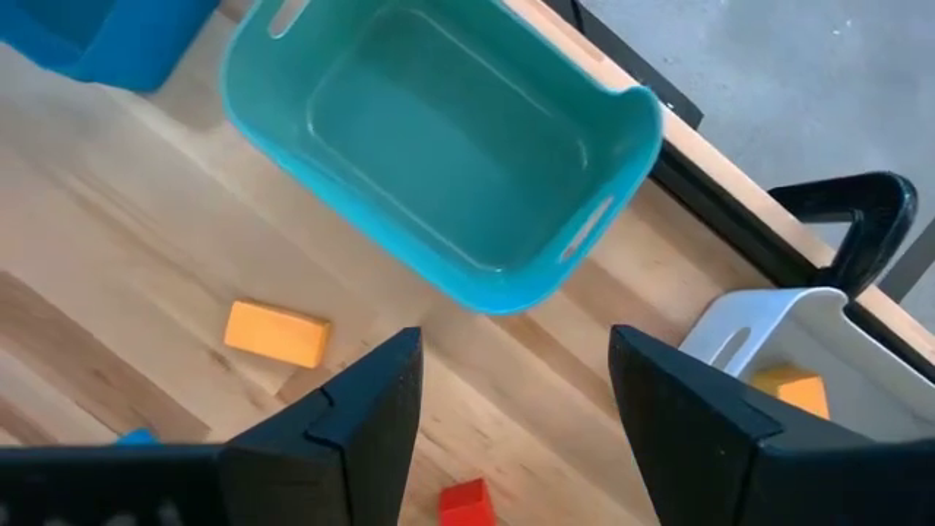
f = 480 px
Question: Is the orange block located at [275, 332]'s width under 0.7 inches?
Answer: no

Question: how far away is the red block located at [466, 501] from the camera in this shot
[inches]
Answer: The depth is 11.9 inches.

Question: What is the real-world size of the orange block located at [275, 332] at its longest (inches)?
Answer: I'd put the orange block located at [275, 332] at 2.6 inches.

Question: depth from camera for the orange block located at [275, 332]
[inches]
Answer: Approximately 12.1 inches.

Question: I need the actual distance from the teal bin located at [437, 146] to the red block located at [466, 501], not the on-screen one. [inches]
Answer: About 9.1 inches apart.

Question: distance from camera to the teal bin located at [437, 146] (inches)?
Answer: That's 12.4 inches.

